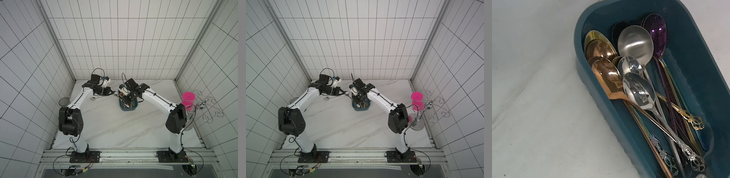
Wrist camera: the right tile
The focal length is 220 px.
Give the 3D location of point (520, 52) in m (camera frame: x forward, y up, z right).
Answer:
(0.272, 0.034, -0.090)

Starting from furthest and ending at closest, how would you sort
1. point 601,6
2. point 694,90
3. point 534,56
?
point 694,90 → point 534,56 → point 601,6

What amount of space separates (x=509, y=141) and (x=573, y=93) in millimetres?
76

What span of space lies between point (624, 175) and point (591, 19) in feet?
0.570

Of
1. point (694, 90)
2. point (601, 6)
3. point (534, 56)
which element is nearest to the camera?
point (601, 6)

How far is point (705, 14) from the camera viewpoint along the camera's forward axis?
1.286ft

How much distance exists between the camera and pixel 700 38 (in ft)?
0.923

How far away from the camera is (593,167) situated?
0.262 metres

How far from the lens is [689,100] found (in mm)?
318

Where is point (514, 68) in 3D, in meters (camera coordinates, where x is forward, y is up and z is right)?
(0.266, 0.018, -0.094)

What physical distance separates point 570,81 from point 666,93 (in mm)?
126

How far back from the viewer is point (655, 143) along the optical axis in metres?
0.280

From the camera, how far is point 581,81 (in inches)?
11.17

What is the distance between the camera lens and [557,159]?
25.4cm

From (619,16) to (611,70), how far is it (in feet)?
0.200

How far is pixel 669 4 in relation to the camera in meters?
0.283

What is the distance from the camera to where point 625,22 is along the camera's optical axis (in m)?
0.283

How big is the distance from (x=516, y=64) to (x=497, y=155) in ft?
0.291

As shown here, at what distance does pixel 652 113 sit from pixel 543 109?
0.126m

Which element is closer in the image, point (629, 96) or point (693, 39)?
point (629, 96)

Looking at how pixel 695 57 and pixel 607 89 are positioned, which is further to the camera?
pixel 695 57

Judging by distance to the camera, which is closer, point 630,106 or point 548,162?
point 548,162

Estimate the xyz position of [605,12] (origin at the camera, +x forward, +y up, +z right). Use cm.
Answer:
(25.0, 7.6, -0.2)
